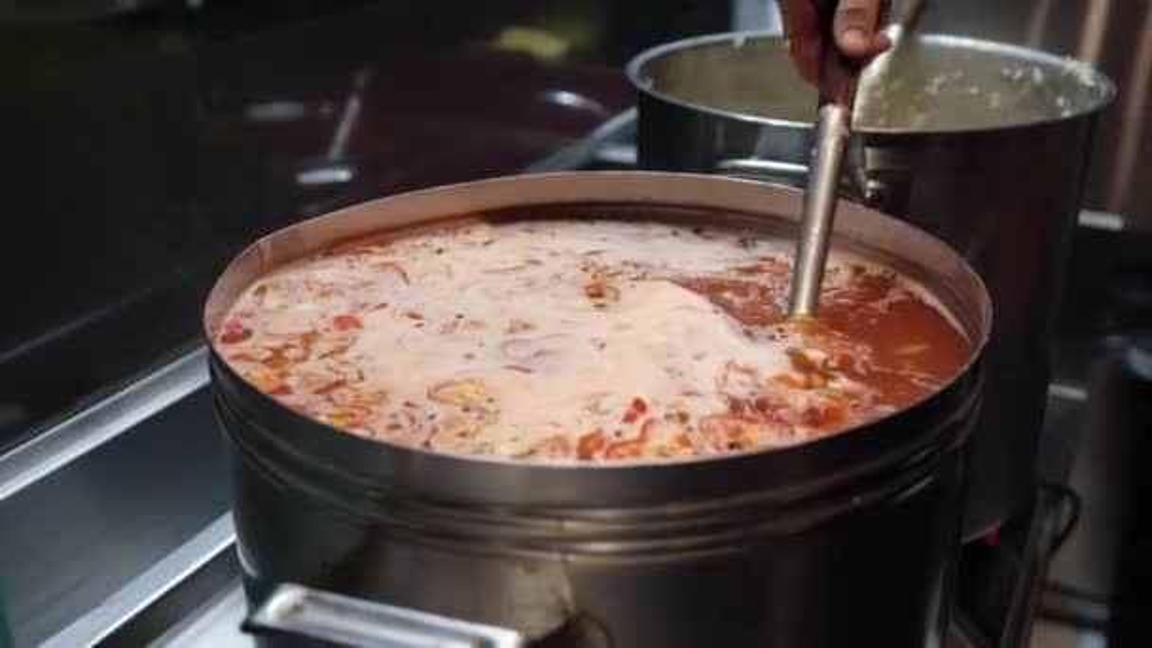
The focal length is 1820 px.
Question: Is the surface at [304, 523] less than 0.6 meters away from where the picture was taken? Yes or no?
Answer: no

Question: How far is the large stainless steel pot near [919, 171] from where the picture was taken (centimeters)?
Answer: around 129.0 centimeters

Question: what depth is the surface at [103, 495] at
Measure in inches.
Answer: around 54.0 inches

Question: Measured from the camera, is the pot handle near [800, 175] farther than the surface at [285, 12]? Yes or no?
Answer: no

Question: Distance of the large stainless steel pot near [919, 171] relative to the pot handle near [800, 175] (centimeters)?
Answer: around 8.5 centimeters

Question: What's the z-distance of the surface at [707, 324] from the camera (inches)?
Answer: around 43.8 inches

